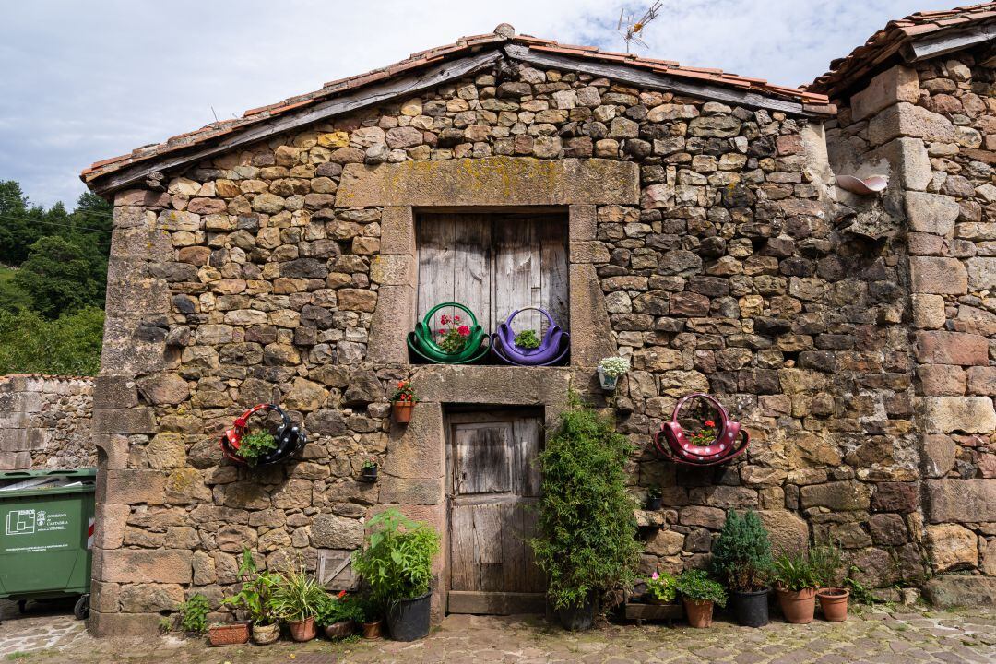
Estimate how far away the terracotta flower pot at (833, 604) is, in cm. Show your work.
Edge pixels: (833, 587), (833, 621)
Actual size ≈ 27.1 cm
Size in pixels = 621 - 587 = 34 px
Focal length ≈ 620 px
Distance from the camera = focal length · actual size / size in pixels = 620 · 27.1 / 34 = 494.2 cm
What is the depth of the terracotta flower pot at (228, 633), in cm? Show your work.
Edge pixels: (207, 636), (249, 633)
Actual size ≈ 33.8 cm
Size in pixels = √((249 - 207)² + (636 - 633)²) = 42 px
Distance from the camera = focal length · actual size / size in pixels = 620 · 33.8 / 42 = 499.0 cm
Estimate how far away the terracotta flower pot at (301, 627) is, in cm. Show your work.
Edge pixels: (289, 633), (316, 627)
Actual size ≈ 22.4 cm
Size in pixels = √((316 - 289)² + (633 - 627)²) = 28 px
Distance from the camera = focal length · actual size / size in pixels = 620 · 22.4 / 28 = 496.0 cm
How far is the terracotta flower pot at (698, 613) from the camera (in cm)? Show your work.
Edge pixels: (684, 606), (713, 606)
Actual size ≈ 23.7 cm
Size in pixels = 713 - 684 = 29 px
Distance from the camera = focal length · actual size / size in pixels = 620 · 23.7 / 29 = 506.7 cm
